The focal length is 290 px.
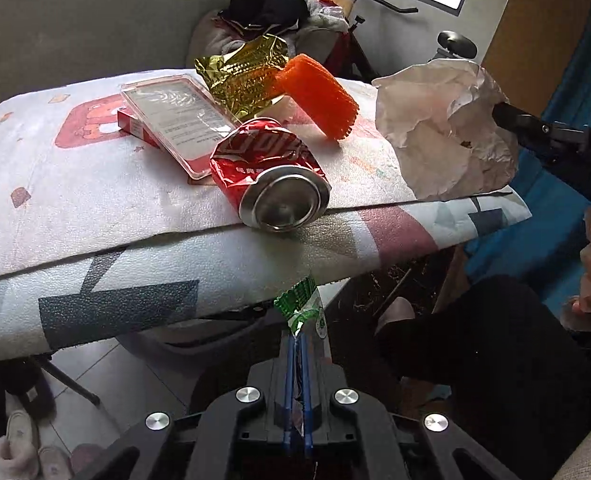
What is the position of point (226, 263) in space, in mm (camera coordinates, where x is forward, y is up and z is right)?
(198, -16, -48)

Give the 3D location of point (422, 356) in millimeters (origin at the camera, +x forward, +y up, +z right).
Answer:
(436, -195, 219)

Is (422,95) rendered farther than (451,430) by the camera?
Yes

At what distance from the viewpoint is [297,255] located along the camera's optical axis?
21.9cm

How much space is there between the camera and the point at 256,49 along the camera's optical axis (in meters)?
0.324

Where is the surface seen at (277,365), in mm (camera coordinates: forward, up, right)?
(97, -45, -7)

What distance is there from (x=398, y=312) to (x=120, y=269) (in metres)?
0.705

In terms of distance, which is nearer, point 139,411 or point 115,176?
point 115,176

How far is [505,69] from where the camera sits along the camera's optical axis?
0.716 metres

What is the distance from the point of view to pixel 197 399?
0.869 ft

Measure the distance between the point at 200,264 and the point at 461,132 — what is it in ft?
0.681

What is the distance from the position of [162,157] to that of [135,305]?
0.166 m

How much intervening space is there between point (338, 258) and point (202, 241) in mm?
106

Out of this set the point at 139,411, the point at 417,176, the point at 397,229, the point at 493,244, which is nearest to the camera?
the point at 417,176

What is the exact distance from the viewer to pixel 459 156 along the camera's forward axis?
0.188 metres

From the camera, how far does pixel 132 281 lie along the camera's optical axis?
16.8 cm

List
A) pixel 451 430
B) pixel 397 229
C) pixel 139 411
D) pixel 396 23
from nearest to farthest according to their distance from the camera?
pixel 451 430
pixel 397 229
pixel 139 411
pixel 396 23

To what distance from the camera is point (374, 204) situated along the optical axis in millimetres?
283

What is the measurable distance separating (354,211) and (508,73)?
1.031 m

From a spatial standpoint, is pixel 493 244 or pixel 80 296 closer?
pixel 80 296

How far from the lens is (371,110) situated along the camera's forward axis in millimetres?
529

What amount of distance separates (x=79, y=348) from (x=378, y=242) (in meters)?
0.698

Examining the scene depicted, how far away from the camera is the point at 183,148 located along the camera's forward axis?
249 mm
